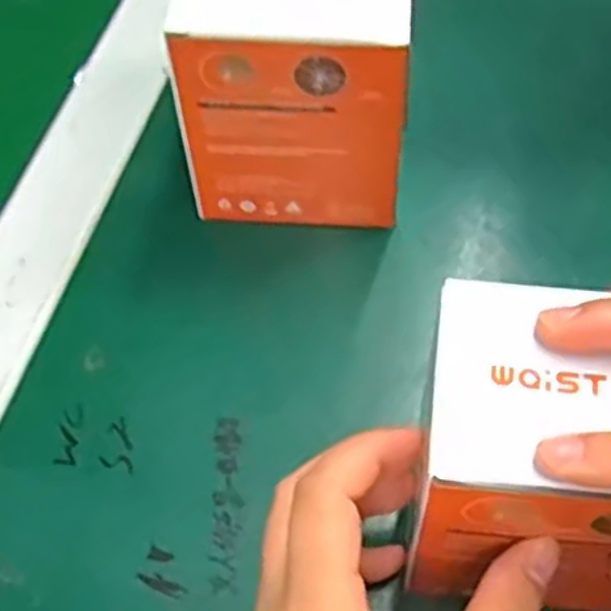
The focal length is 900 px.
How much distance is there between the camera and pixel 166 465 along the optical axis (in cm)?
33.7

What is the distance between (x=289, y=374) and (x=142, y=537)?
84mm

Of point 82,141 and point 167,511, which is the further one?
point 82,141

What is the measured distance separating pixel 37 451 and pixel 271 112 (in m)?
0.15

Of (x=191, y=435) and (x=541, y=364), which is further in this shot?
(x=191, y=435)

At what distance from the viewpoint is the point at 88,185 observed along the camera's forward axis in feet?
1.35

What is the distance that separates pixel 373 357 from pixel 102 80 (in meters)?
0.19

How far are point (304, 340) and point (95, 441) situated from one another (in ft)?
0.30

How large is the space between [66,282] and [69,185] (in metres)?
0.05

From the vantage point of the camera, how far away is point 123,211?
0.40 m

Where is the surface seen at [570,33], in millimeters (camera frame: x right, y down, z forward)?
(153, -157, 512)

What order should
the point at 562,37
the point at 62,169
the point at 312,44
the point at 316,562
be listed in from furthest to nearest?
the point at 562,37 > the point at 62,169 > the point at 312,44 > the point at 316,562

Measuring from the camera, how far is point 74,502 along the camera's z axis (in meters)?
0.33

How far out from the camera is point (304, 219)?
15.56 inches

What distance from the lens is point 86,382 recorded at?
0.36 m

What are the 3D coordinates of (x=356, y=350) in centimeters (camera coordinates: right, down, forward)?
(2.1, 1.9, 37.1)

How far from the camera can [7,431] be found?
348 mm

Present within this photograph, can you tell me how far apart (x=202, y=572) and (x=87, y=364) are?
0.319 feet

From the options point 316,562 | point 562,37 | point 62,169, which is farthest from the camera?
point 562,37

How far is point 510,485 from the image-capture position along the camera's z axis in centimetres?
22.4

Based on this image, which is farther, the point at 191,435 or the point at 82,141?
the point at 82,141

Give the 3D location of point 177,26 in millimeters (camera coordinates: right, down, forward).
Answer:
(-45, -98, 322)

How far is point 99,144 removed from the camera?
16.57 inches
